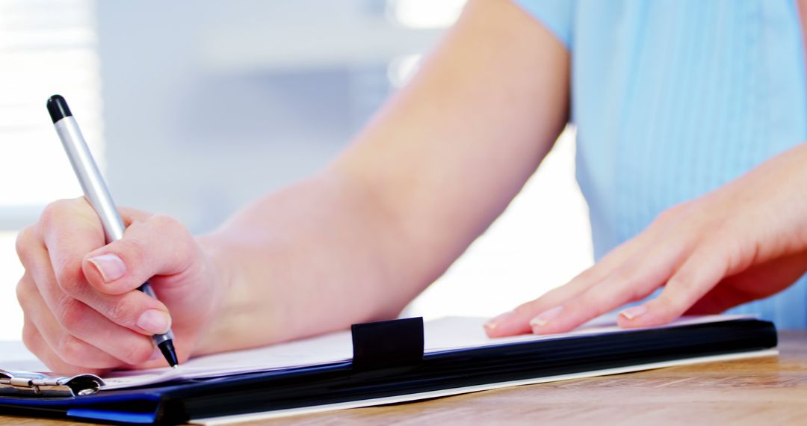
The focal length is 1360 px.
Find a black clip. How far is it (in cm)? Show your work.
Location: (387, 344)
Edges: (353, 349), (422, 337)
Span in the image = sqrt((422 - 353)**2 + (349 - 337)**2) = 70 px
Actual span ~ 3.0 cm
Distance = focal length * actual span / span in the image = 1360 * 3.0 / 70 = 58.3 cm
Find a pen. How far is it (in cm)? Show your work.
Location: (99, 196)
Edges: (52, 97), (175, 365)
Span in the image = sqrt((175 - 52)**2 + (365 - 97)**2) = 295 px
Actual span ~ 14.1 cm
Distance = focal length * actual span / span in the image = 1360 * 14.1 / 295 = 65.0 cm
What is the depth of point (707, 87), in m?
0.952
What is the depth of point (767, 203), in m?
0.730
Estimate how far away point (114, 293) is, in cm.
59.4
